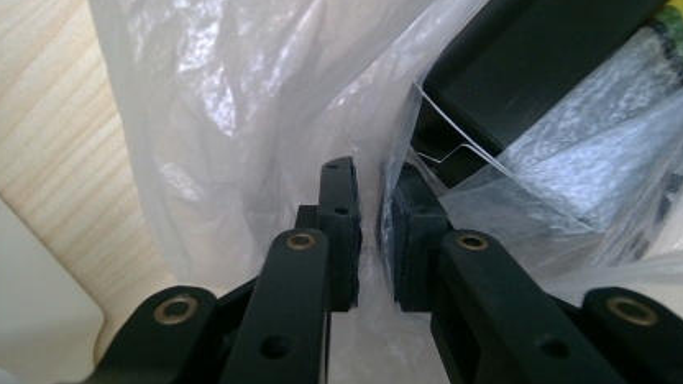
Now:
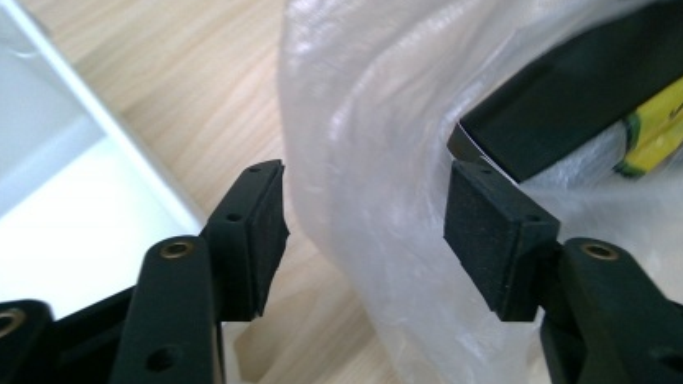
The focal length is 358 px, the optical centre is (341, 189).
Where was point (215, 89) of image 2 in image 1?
[39, 16]
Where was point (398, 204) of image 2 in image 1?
hidden
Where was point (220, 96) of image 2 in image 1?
[47, 27]
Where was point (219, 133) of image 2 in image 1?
[46, 88]
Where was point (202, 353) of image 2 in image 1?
on the gripper
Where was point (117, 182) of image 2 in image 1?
out of view
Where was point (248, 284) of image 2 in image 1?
on the gripper
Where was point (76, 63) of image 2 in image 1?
out of view
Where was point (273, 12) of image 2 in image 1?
out of view
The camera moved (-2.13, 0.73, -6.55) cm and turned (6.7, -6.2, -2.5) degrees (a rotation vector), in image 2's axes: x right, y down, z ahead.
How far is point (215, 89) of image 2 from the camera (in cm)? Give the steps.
In image 1: (39, 16)
Lens distortion: small
Without the rotation = (39, 16) rotated by (-6.7, 6.2, 2.5) degrees = (118, 65)
Parallax in x = 118 − 215 = -97 px
Pixels from centre = 118 − 341 = -223 px
Depth = (focal length × move right − pixels from centre × move ahead) / parallax = (358 × (-2.13) − (-223) × (-6.55)) / (-97) = (-762.54 − 1460.65) / (-97) = -2223.19 / (-97) = 22.9 cm
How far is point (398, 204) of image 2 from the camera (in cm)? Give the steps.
In image 1: hidden, so can't triangulate
Estimated depth ≈ 18.9 cm
